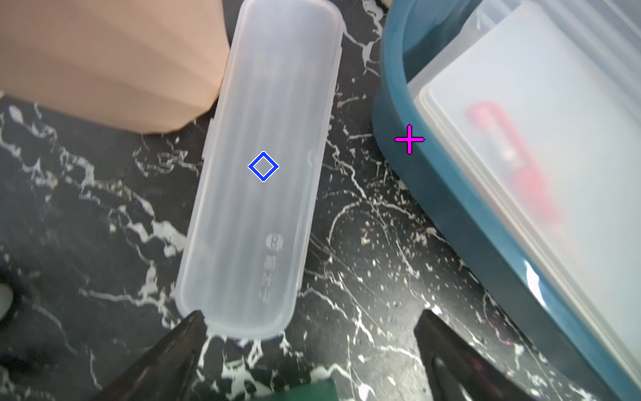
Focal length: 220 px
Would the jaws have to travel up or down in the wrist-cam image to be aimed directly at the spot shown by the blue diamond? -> up
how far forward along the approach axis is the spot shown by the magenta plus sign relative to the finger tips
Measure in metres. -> 0.027
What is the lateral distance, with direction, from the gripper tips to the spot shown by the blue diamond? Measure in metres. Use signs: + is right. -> -0.034
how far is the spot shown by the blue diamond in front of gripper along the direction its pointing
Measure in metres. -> 0.084
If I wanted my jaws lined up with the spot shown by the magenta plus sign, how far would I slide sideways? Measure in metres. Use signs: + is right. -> 0.038
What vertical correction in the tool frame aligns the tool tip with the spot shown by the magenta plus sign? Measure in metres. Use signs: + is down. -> -0.067
